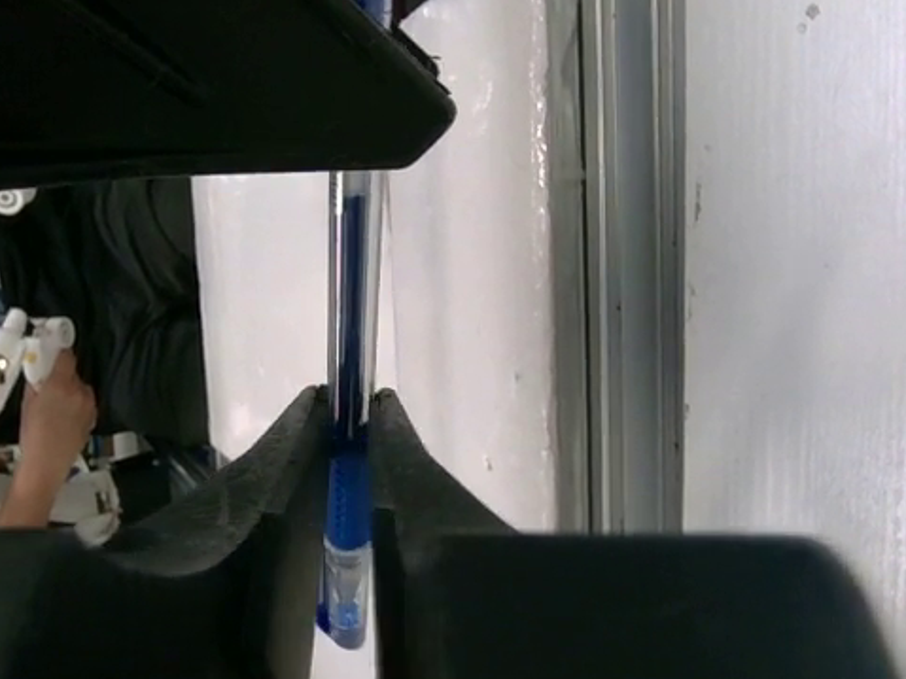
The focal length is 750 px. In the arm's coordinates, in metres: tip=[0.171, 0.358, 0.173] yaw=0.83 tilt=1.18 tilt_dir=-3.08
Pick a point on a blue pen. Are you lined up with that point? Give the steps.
Blue pen: at (354, 191)
Going straight down, the gripper lands at: (815, 328)
Offset right in the picture ≈ 0.020 m, ignoring height (the point only appears left of the landing spot because of the viewpoint)
Offset up in the picture ≈ 0.042 m
Picture right, in the arm's axes = (cos(yaw), sin(yaw)) = (cos(0.83), sin(0.83)) = (0.675, 0.738)
Picture up, in the arm's axes = (-sin(yaw), cos(yaw)) = (-0.738, 0.675)
Move = offset right * picture right + offset up * picture up = 0.020 * (0.675, 0.738) + 0.042 * (-0.738, 0.675) = (-0.017, 0.043) m
Goal = tip + move = (0.171, 0.358) + (-0.017, 0.043) = (0.154, 0.401) m
Length of the move = sqrt((-0.017)^2 + 0.043^2) = 0.046 m
Lined up (within 0.02 m)? 0.046 >= 0.02, so no
